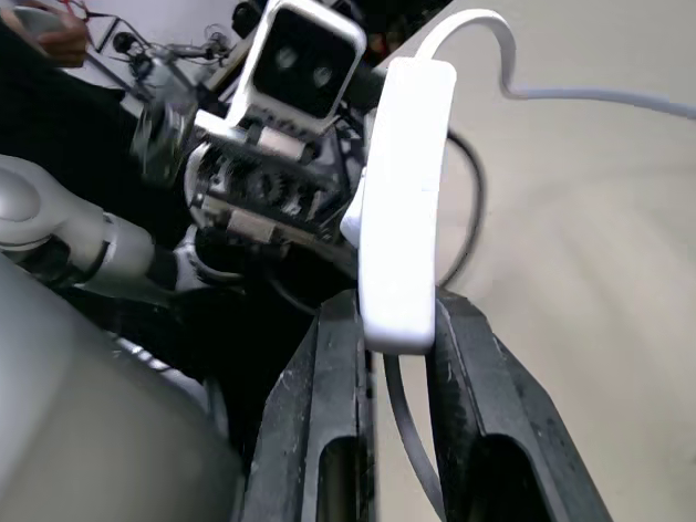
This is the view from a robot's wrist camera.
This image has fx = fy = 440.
Q: Can you see whether pixel column 135, row 244 or pixel column 397, row 138 is farther from the camera?
1. pixel column 397, row 138
2. pixel column 135, row 244
A: 2
Q: What's the depth to pixel column 473, row 292?
1. 127 mm
2. 261 mm
A: 2
Q: What depth does the camera see pixel column 520, row 409 at?
1. 32 mm
2. 62 mm
A: 2
